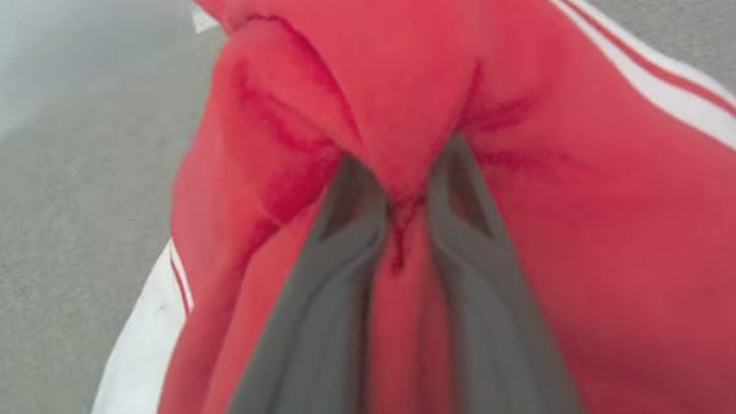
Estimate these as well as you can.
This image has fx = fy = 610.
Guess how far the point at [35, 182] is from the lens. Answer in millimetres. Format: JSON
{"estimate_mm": 355}
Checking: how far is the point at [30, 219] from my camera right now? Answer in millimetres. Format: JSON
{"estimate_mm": 348}
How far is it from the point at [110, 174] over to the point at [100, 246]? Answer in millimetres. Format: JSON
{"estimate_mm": 39}
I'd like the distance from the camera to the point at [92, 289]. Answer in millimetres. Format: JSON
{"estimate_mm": 324}
